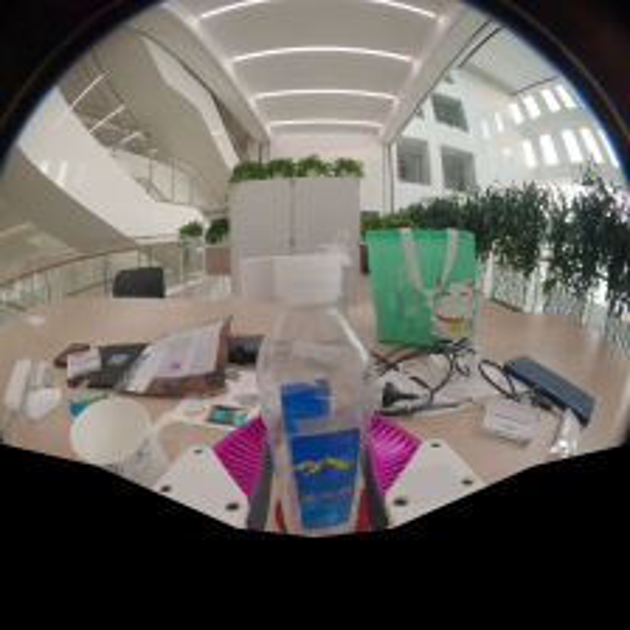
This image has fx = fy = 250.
[request] Range to the wooden table at (220, 307)?
A: 65 inches
B: 32 inches
[reply] B: 32 inches
[request] which is nearer, the green bag at (420, 285) or the spot at (130, 254)
A: the green bag at (420, 285)
B: the spot at (130, 254)
[reply] A: the green bag at (420, 285)
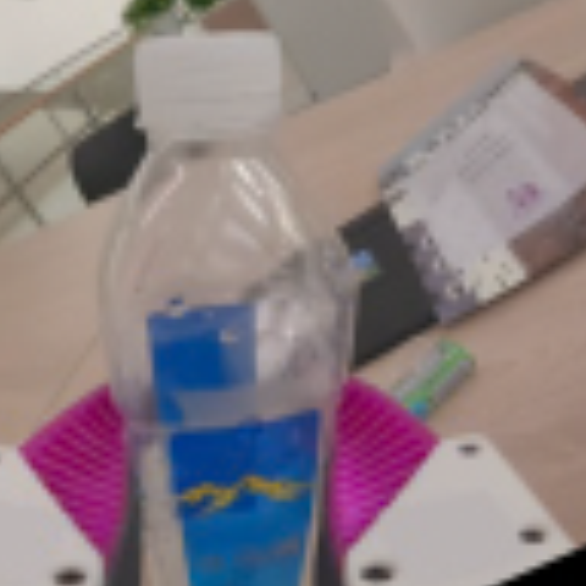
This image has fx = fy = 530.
[request] Range to the flat printed paper at (515, 173)?
A: 17 inches
B: 9 inches
[reply] A: 17 inches
[request] which is nearer, the spot at (369, 235) or the wooden tabletop at (576, 460)
A: the spot at (369, 235)
B: the wooden tabletop at (576, 460)
[reply] B: the wooden tabletop at (576, 460)
